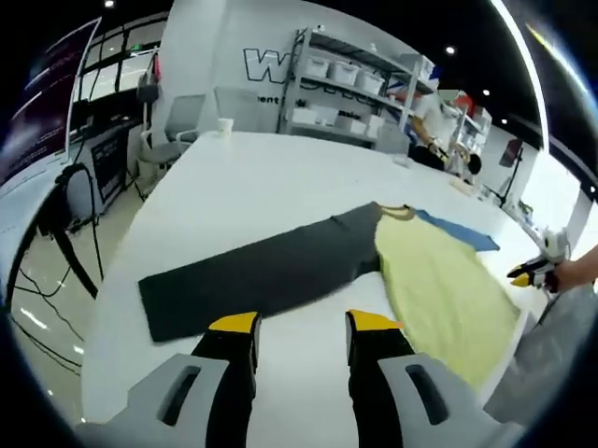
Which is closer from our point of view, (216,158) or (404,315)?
(404,315)

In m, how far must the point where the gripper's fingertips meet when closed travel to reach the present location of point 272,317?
0.087

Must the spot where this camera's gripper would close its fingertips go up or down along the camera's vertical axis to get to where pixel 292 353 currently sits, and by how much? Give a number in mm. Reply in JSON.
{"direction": "down", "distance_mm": 74}

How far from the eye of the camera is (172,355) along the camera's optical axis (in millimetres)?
125

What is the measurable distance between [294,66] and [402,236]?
2431 mm

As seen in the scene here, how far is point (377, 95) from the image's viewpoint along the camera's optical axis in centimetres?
187.0

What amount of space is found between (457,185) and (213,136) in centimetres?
149.7

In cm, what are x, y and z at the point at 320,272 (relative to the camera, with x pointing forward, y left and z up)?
(25.5, -2.4, -6.3)

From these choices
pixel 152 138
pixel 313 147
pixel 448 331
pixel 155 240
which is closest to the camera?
pixel 448 331

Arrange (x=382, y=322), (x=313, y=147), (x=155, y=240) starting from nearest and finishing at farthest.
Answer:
(x=382, y=322) → (x=155, y=240) → (x=313, y=147)

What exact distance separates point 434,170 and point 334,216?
4.930 ft

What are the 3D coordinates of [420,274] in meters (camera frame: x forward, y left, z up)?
(0.282, -0.197, -0.085)

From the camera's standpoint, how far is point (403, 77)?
207.1 cm

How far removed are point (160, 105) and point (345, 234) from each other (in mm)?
2530

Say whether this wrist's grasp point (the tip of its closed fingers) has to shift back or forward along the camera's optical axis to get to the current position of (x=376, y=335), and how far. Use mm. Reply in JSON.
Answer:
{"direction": "back", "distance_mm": 47}

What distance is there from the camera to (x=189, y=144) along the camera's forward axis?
1458 mm

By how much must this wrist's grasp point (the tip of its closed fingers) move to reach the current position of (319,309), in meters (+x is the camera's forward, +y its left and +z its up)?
(0.086, -0.021, -0.046)

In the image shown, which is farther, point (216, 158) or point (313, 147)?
point (313, 147)

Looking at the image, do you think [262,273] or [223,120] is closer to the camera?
[262,273]

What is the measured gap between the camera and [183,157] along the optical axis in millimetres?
513

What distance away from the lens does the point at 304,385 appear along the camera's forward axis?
0.135m

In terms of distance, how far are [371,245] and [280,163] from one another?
14.77 inches

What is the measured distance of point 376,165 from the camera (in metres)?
0.819

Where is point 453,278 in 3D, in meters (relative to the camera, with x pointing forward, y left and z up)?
(0.286, -0.286, -0.104)

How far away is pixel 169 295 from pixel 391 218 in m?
0.432

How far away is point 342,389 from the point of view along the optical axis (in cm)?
13.5

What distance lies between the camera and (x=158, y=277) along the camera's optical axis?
0.187 m
